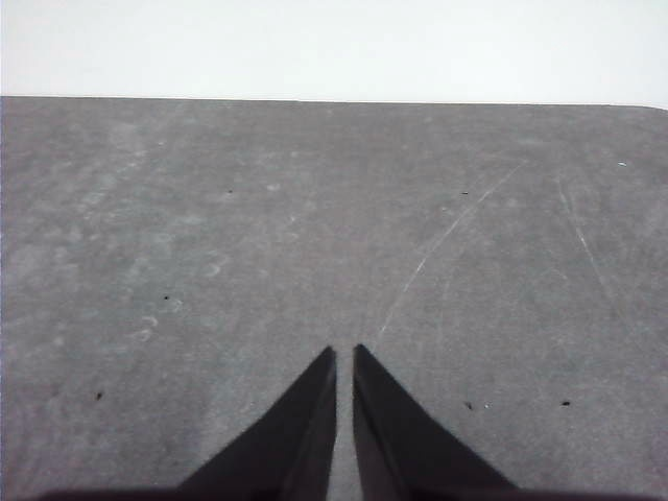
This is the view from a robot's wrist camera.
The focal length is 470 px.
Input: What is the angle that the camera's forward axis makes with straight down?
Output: About 56°.
